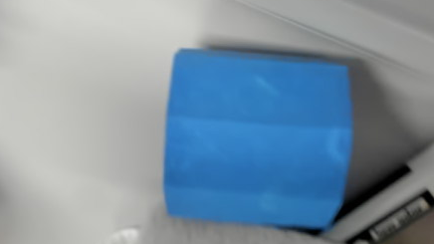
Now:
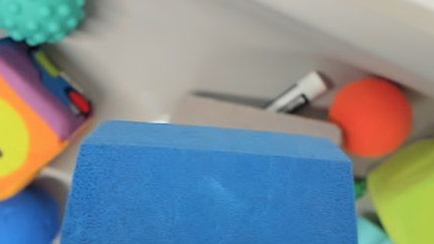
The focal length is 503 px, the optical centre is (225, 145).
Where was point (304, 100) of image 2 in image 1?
[427, 203]
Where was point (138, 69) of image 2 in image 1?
[61, 140]
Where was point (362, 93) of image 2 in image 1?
out of view
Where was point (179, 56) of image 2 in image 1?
[148, 111]
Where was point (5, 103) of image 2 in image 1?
out of view
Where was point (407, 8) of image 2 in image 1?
out of view
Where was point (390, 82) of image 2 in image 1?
out of view
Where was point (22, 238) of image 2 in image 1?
out of view
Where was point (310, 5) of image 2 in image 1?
out of view
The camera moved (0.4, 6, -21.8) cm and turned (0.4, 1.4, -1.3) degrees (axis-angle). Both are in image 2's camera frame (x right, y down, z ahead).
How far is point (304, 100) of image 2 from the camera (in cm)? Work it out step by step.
Same point in image 1: (427, 203)
Lens distortion: small
With the camera's turn undone = (427, 203) rotated by (-0.4, -1.4, 1.3) degrees = (412, 210)
Disparity in y = 210 - 100 = 110 px
Pixels from centre = 210 - 145 = 65 px
Depth = (focal length · move down - pixels from centre · move ahead) / disparity = (503 · 6 - 65 · (-21.8)) / 110 = (3018 - (-1417)) / 110 = 4435 / 110 = 40.3 cm
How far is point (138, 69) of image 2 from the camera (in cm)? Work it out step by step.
Same point in image 1: (61, 140)
Lens distortion: small
With the camera's turn undone = (61, 140) rotated by (-0.4, -1.4, 1.3) degrees = (47, 140)
Disparity in x = 47 - 138 = -91 px
Pixels from centre = 47 - 225 = -178 px
Depth = (focal length · move right - pixels from centre · move ahead) / disparity = (503 · 0.4 - (-178) · (-21.8)) / (-91) = (201.2 - 3880.4) / (-91) = -3679.2 / (-91) = 40.4 cm
